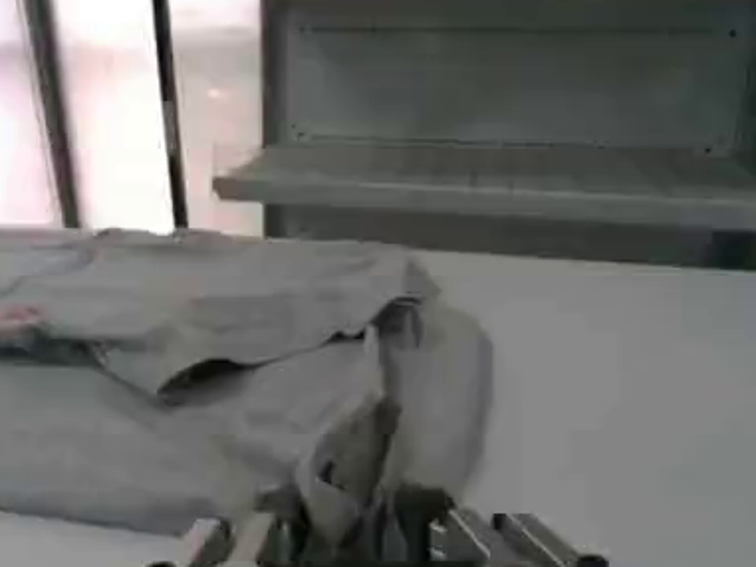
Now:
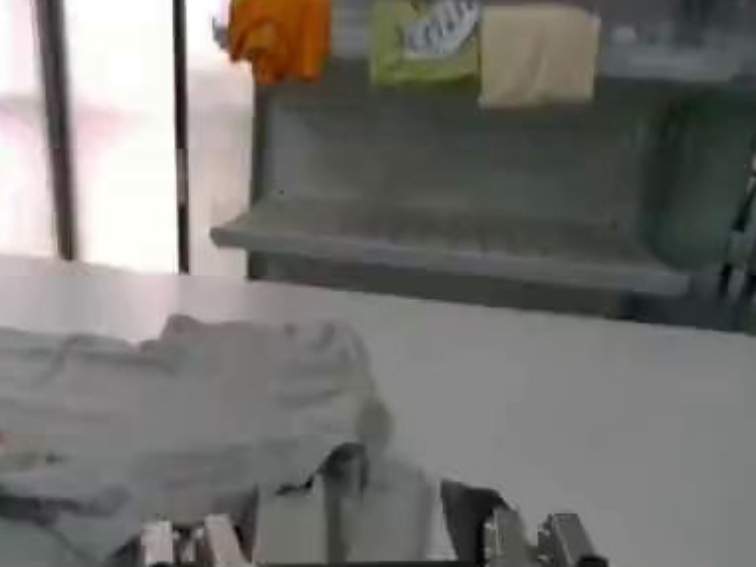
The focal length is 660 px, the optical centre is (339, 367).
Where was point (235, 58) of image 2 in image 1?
out of view
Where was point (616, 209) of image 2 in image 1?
[708, 130]
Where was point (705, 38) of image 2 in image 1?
out of view
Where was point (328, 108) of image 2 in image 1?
[350, 26]
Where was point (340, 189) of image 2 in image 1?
[368, 125]
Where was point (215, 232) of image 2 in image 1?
[219, 183]
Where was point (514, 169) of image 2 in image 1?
[580, 87]
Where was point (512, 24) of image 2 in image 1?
out of view
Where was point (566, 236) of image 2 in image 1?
[650, 166]
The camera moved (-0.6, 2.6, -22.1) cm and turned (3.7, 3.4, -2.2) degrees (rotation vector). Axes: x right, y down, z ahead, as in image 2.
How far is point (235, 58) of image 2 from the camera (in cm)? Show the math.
Match in image 1: out of view, so can't triangulate
Depth ≈ 118.1 cm
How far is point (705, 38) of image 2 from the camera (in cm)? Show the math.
Match in image 1: out of view, so can't triangulate
Depth ≈ 129.8 cm
